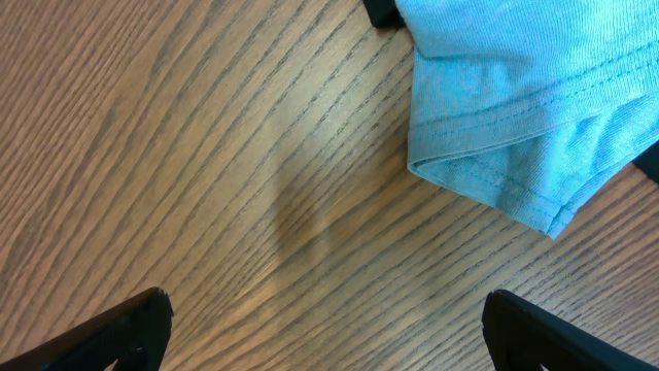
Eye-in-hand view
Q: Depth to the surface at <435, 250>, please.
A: 0.162 meters.
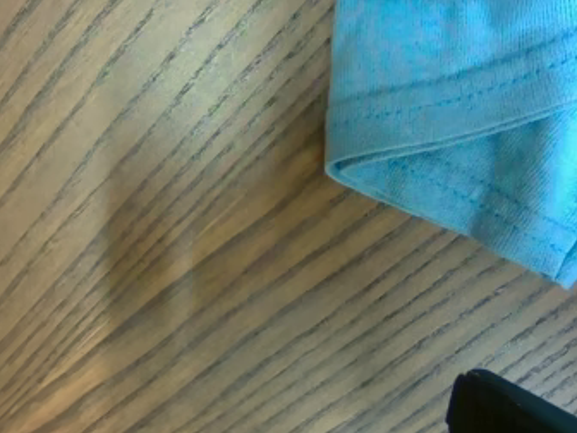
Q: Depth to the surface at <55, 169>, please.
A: 0.161 meters.
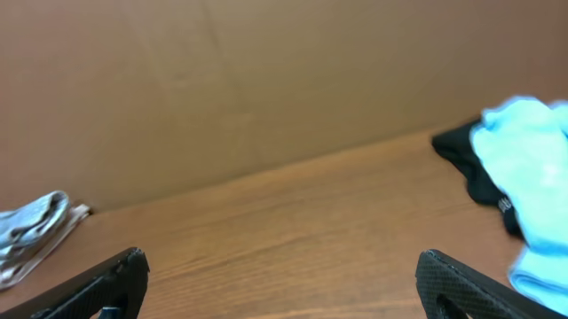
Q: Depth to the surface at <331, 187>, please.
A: 0.512 meters.
